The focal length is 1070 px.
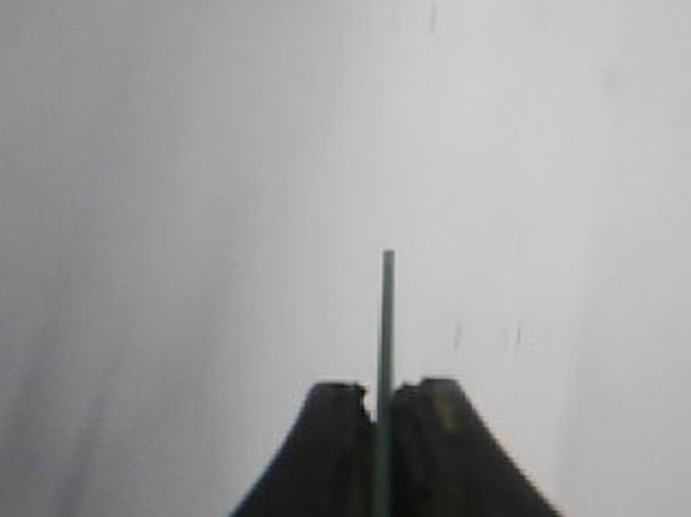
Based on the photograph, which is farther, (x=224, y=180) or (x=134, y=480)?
(x=224, y=180)

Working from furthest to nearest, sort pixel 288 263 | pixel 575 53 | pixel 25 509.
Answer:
1. pixel 575 53
2. pixel 288 263
3. pixel 25 509

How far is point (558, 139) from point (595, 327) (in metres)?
0.058

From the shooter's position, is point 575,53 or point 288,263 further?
point 575,53

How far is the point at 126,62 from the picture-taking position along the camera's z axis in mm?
318

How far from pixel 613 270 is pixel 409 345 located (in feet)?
0.206

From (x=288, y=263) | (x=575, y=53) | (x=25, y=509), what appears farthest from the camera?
(x=575, y=53)

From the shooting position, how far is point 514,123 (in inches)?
12.51

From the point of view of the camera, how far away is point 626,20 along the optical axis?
32.8cm

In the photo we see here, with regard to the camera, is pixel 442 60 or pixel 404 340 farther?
pixel 442 60

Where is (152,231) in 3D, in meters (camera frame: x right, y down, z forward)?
(-0.054, -0.008, 0.304)

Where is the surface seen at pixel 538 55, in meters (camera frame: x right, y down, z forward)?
(0.059, -0.062, 0.324)

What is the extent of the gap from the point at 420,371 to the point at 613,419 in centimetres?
5.4

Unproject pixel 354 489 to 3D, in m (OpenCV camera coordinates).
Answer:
(0.001, 0.021, 0.101)

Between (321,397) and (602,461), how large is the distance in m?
0.185

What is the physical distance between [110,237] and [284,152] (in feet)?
0.179

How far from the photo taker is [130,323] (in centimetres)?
29.6

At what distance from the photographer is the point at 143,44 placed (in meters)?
0.320

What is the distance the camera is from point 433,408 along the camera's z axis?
11.5cm

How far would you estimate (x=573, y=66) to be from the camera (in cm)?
32.4

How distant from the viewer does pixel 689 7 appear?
0.331 m

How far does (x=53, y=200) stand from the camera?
30.5cm

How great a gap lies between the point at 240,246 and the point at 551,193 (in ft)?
0.300
